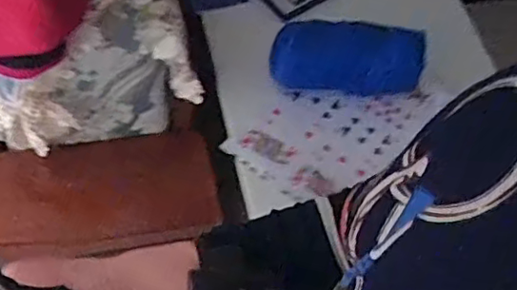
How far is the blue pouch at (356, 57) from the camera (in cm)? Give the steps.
Endpoints: (269, 52), (424, 64)
Real span ≈ 23.0 cm
Apparent span = √((424 - 269)² + (64 - 52)²) = 155 px
Focal length ≈ 620 px
Depth = focal length · real span / apparent span = 620 · 23.0 / 155 = 92.0 cm
